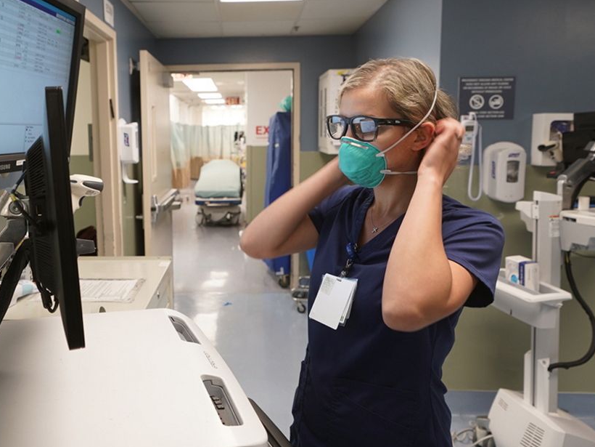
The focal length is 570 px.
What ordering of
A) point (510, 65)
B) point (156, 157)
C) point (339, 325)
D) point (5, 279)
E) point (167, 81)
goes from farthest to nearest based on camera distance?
1. point (167, 81)
2. point (156, 157)
3. point (510, 65)
4. point (339, 325)
5. point (5, 279)

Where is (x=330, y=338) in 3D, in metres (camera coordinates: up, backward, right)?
(-0.25, -1.23, 0.07)

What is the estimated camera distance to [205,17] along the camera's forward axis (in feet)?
14.9

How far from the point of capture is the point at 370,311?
1180 millimetres

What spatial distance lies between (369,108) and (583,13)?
2332mm

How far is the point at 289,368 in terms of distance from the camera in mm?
3731

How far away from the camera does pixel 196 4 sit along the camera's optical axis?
4145 mm

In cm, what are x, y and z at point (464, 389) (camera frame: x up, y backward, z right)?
(-95, -321, 96)

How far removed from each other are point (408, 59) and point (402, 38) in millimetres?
2635

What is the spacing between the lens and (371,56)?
4538mm

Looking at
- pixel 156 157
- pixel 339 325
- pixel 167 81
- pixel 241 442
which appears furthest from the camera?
pixel 167 81

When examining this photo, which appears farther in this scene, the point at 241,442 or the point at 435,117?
the point at 435,117

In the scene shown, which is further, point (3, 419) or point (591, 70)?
point (591, 70)

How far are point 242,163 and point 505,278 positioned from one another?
32.2 ft

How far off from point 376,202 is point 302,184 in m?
0.20

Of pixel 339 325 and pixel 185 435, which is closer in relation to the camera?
pixel 185 435

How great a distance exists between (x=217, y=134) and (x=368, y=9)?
515 inches

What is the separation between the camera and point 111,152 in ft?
11.6

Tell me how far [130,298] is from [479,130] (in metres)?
2.07

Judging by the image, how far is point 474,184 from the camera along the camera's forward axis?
312 cm

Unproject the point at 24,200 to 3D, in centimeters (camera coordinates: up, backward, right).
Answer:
(3, -88, -41)

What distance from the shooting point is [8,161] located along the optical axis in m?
1.50

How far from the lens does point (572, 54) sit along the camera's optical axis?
2.97 m
